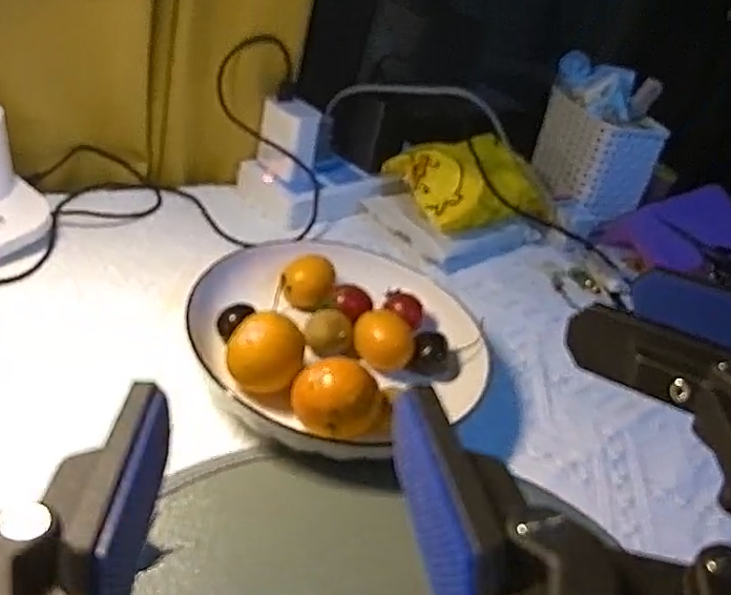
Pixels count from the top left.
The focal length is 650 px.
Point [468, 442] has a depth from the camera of 355 millimetres.
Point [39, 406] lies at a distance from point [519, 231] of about 404 millimetres.
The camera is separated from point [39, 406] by 292 millimetres.
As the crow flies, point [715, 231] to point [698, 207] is 37 millimetres.
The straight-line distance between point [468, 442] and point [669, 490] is 137 millimetres.
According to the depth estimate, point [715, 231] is 576 millimetres from the camera.
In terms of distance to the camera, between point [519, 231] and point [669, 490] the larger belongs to point [519, 231].
